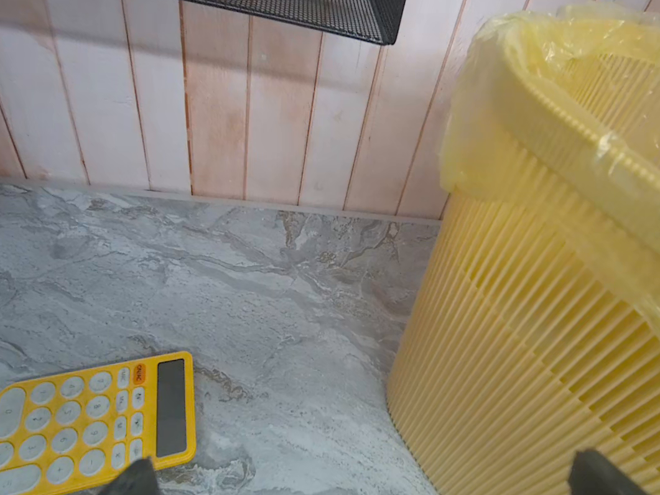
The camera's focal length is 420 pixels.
Checking: how far is the yellow calculator at (82, 430) from my camera right now?
32.7 cm

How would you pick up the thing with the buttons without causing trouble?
Grip it gently by its edges and avoid pressing on the keys or screen.

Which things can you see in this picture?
Calculator, lined yellow bin, part of a black mesh item

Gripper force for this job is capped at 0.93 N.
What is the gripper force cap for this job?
0.93 N

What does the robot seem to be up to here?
It may be about to pick up the calculator or put it in the bin, but the photo alone doesn't settle it.

